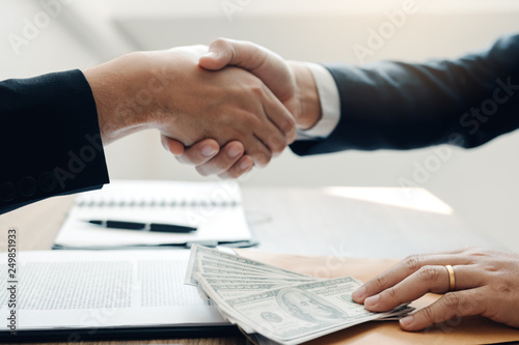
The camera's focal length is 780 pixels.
<question>farther from camera: the hundred dollar bill @ column 225, row 256 or the shirt cuff @ column 326, row 105?
1. the shirt cuff
2. the hundred dollar bill</question>
<answer>1</answer>
<question>How far apart, point to point, are the hundred dollar bill @ column 225, row 256 and the spiral notebook @ column 158, row 207?
1. 24 centimetres
2. 12 centimetres</question>
<answer>1</answer>
<question>Say how far the shirt cuff @ column 326, row 105 is from the ballpoint pen @ column 142, row 226.
1. 15 centimetres
2. 41 centimetres
3. 21 centimetres
4. 29 centimetres</question>
<answer>4</answer>
<question>The ballpoint pen is how far from the camera?
1. 198 centimetres
2. 309 centimetres
3. 127 centimetres
4. 82 centimetres</question>
<answer>4</answer>
<question>Need depth of the spiral notebook from the camera.
1. 36 centimetres
2. 57 centimetres
3. 91 centimetres
4. 145 centimetres</question>
<answer>3</answer>
<question>Is the banknote @ column 298, row 310 more remote from the camera than pixel column 26, row 1?
1. Yes
2. No</question>
<answer>2</answer>
<question>Pixel column 109, row 108: less than 37 centimetres from camera?
1. Yes
2. No</question>
<answer>2</answer>
